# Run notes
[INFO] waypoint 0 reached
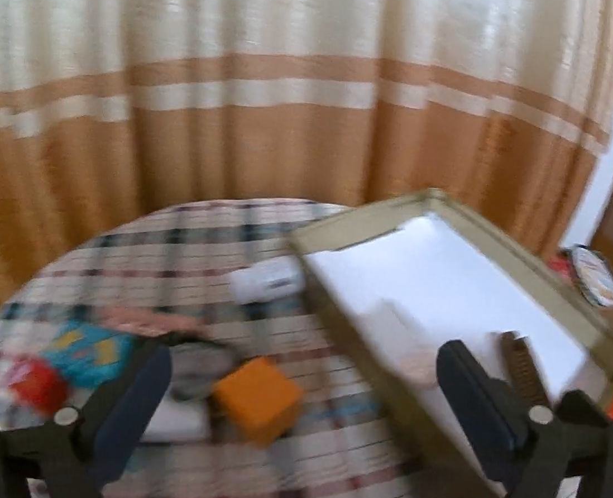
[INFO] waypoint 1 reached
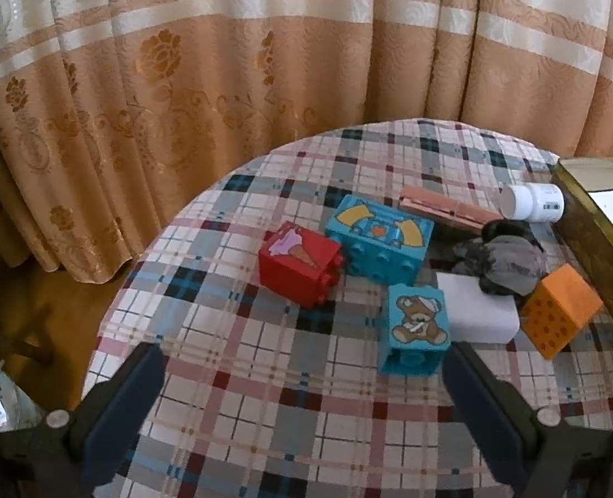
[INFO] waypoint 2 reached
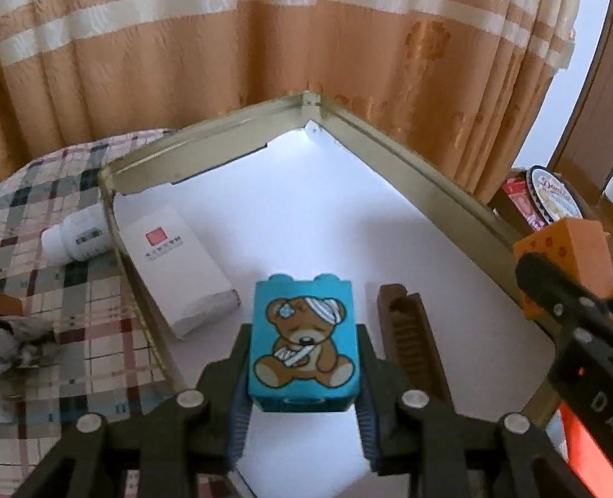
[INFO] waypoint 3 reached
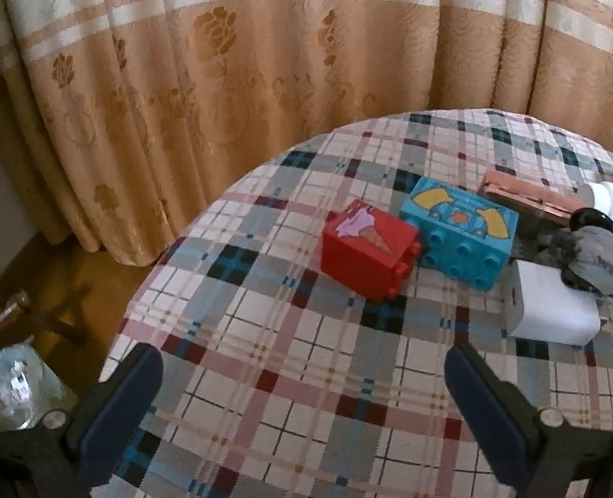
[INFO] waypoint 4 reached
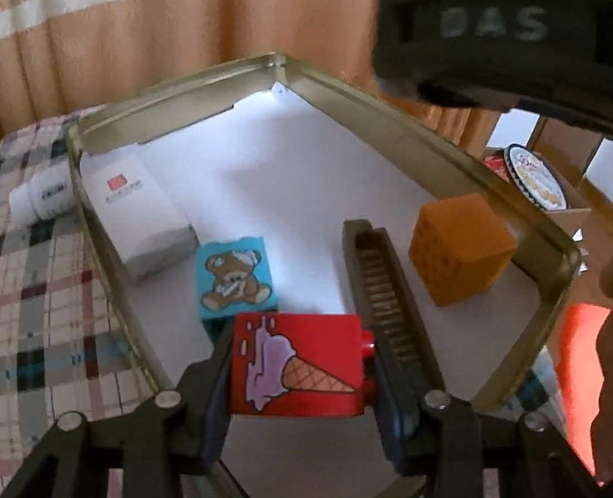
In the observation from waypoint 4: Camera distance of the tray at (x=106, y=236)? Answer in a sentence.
The camera sees the tray at (x=106, y=236) at a depth of 15.8cm.
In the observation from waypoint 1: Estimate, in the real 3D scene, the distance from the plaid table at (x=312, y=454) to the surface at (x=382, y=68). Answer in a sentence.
The direct distance between the plaid table at (x=312, y=454) and the surface at (x=382, y=68) works out to 43.7cm.
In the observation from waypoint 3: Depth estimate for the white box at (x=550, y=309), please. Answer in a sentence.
The estimated depth of the white box at (x=550, y=309) from the camera is 13.2cm.
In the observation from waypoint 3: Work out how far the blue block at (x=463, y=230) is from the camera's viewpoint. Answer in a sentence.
The blue block at (x=463, y=230) is at a depth of 16.0cm.
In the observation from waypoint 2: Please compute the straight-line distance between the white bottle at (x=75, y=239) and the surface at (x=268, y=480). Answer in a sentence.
From the white bottle at (x=75, y=239) to the surface at (x=268, y=480) it is 19.2cm.
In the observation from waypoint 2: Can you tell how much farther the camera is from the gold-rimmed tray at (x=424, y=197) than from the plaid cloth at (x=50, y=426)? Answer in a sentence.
Compared with the plaid cloth at (x=50, y=426), the gold-rimmed tray at (x=424, y=197) is farther from the lens by 9.7cm.
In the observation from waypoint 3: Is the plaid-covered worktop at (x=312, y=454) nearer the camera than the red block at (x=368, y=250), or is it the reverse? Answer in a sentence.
The plaid-covered worktop at (x=312, y=454) and the red block at (x=368, y=250) differ in depth, and the closer of them is the plaid-covered worktop.
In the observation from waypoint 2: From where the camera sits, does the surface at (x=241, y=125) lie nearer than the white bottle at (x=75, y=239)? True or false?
False.
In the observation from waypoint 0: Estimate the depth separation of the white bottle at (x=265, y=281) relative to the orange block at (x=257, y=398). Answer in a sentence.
Depth-wise, the white bottle at (x=265, y=281) exceeds the orange block at (x=257, y=398) by 9.6cm.
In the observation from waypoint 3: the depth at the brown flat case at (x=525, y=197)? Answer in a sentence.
Looking through the camera, the brown flat case at (x=525, y=197) is about 16.5cm away.
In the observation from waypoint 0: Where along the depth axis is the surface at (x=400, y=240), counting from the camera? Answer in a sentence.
In camera coordinates, the surface at (x=400, y=240) has a depth of 36.2cm.
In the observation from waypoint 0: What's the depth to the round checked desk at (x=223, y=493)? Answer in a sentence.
The camera is separated from the round checked desk at (x=223, y=493) by 16.5cm.
